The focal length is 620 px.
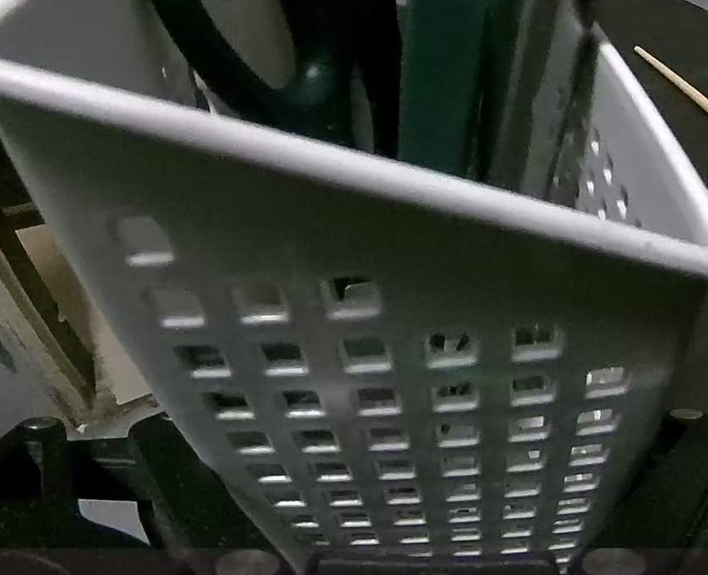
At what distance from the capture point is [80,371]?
117.2cm

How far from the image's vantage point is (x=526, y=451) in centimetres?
7.4

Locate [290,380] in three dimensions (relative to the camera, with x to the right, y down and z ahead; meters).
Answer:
(-0.007, 0.010, 0.068)

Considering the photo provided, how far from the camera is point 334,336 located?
63mm

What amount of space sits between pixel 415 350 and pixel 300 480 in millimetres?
31

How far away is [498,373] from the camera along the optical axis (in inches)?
2.51

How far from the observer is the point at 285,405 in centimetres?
7.2

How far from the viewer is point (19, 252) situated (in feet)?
3.386

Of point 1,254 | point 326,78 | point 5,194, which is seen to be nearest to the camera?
point 326,78

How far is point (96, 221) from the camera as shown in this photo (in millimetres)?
55

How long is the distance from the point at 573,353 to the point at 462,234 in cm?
1.9

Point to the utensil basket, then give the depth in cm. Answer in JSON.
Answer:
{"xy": [392, 379], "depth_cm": 6.6}

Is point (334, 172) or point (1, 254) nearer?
point (334, 172)

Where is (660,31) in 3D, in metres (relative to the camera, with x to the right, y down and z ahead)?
(0.237, -0.200, 0.417)

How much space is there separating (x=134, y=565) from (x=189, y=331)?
0.090 feet

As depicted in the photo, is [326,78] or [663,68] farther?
[663,68]

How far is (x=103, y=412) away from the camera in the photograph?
120.6 cm
